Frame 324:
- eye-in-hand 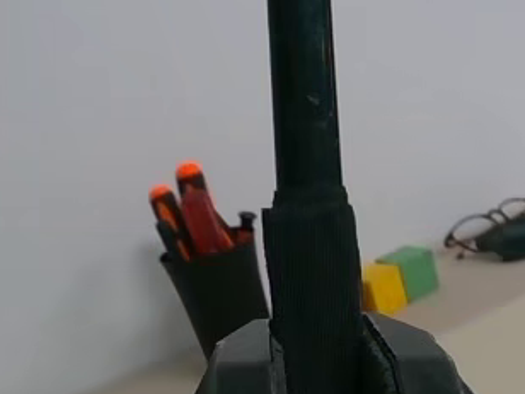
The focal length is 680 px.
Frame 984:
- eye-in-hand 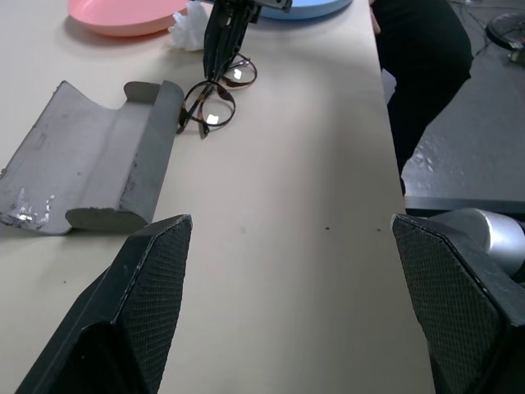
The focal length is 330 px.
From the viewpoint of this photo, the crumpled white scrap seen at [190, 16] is 37.0 cm away.
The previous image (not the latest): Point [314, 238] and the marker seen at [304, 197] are 0.6 cm apart.
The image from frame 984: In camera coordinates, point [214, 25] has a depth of 29.6 cm.
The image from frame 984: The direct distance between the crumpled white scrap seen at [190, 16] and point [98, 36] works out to 14.6 cm.
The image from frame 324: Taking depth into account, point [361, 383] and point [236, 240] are 47.4 cm apart.
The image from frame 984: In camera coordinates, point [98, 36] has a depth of 42.7 cm.
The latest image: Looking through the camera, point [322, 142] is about 28.2 cm away.
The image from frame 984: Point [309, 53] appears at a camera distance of 36.9 cm.
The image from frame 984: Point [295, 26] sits 40.9 cm from the camera.
